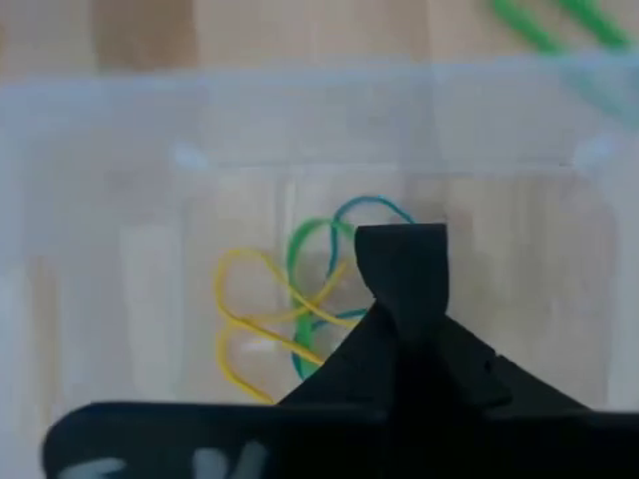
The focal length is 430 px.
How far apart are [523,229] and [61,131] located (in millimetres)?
190

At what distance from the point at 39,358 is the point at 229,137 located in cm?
13.0

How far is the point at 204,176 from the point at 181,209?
1.6 cm

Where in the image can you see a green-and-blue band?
[334,240]

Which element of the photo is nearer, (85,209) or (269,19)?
(269,19)

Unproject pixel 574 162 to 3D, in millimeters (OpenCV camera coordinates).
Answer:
(89, -27, 144)

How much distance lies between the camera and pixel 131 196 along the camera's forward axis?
0.183 meters

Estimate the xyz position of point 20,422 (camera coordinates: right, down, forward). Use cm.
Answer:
(-13.4, 8.2, 20.0)

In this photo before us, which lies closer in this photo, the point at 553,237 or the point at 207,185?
the point at 553,237

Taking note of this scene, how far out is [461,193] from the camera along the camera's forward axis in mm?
152

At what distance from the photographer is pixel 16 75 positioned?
193 millimetres

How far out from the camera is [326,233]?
16.2 centimetres

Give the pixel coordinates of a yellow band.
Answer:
(246,326)

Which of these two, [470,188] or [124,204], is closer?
[470,188]

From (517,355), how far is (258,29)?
0.511ft

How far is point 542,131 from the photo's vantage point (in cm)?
14.6

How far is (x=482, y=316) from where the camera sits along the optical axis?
151 millimetres

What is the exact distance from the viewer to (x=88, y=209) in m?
0.188

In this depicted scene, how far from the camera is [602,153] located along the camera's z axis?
141mm
